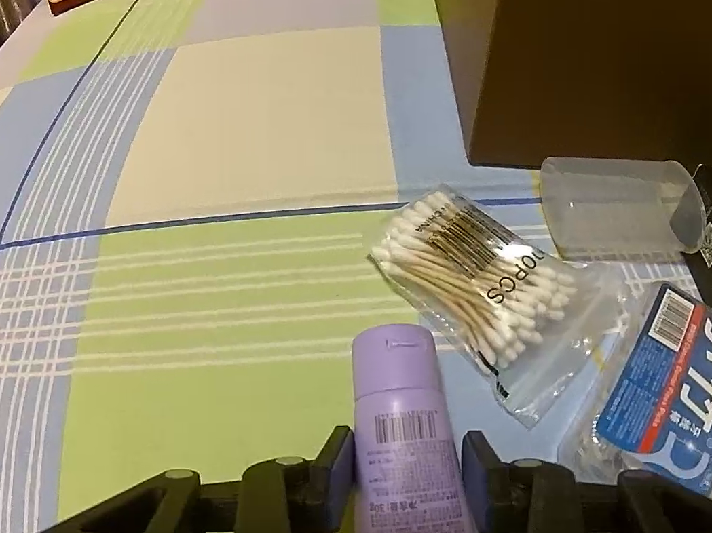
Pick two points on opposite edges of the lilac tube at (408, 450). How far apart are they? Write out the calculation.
True size ≈ 2.8 cm
Opposite edges: (356, 452), (456, 450)
Size in pixels = √((456 − 356)² + (452 − 450)²) = 100 px
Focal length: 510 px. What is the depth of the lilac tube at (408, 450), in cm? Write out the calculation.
Depth = focal length × true size / size in pixels = 510 × 2.8 / 100 = 14.3 cm
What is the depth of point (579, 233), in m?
0.218
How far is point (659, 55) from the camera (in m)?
0.181
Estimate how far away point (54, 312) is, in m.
0.188
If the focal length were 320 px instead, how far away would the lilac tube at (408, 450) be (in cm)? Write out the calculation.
Depth = focal length × true size / size in pixels = 320 × 2.8 / 100 = 9.0 cm
